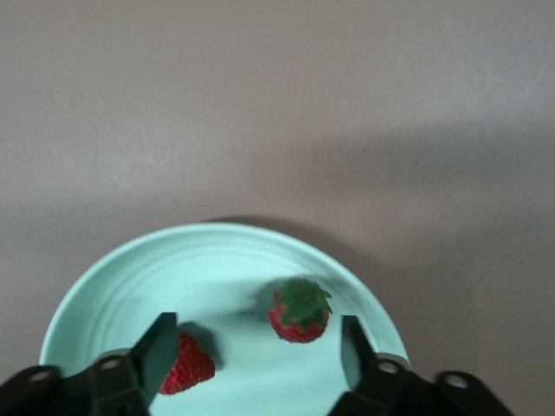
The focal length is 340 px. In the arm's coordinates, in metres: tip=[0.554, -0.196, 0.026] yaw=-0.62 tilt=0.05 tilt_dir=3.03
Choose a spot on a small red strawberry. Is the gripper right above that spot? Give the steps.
Small red strawberry: pixel (299, 312)
Going straight down, the gripper lands at: (263, 317)
Gap right in the picture ≈ 0.021 m
Gap up in the picture ≈ 0.012 m
Picture right, in the arm's axes = (cos(yaw), sin(yaw)) = (cos(-0.62), sin(-0.62)) = (0.814, -0.581)
Picture up, in the arm's axes = (-sin(yaw), cos(yaw)) = (0.581, 0.814)
Move = gap right × picture right + gap up × picture up = 0.021 × (0.814, -0.581) + 0.012 × (0.581, 0.814) = (0.024, -0.002) m
New position = tip + move = (0.554, -0.196) + (0.024, -0.002) = (0.578, -0.198) m
Length of the move = √(0.024² + (-0.002)²) = 0.024 m
Lined up (within 0.02 m)? 0.024 ≥ 0.02, so no
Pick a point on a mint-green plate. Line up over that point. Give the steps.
Mint-green plate: pixel (214, 273)
Going straight down, the gripper lands at: (263, 317)
Gap right in the picture ≈ -0.026 m
Gap up in the picture ≈ 0.026 m
Picture right, in the arm's axes = (cos(yaw), sin(yaw)) = (cos(-0.62), sin(-0.62)) = (0.814, -0.581)
Picture up, in the arm's axes = (-sin(yaw), cos(yaw)) = (0.581, 0.814)
Move = gap right × picture right + gap up × picture up = -0.026 × (0.814, -0.581) + 0.026 × (0.581, 0.814) = (-0.006, 0.036) m
New position = tip + move = (0.554, -0.196) + (-0.006, 0.036) = (0.548, -0.160) m
Length of the move = √((-0.006)² + 0.036²) = 0.036 m
Already lined up (within 0.02 m)? 0.036 ≥ 0.02, so no
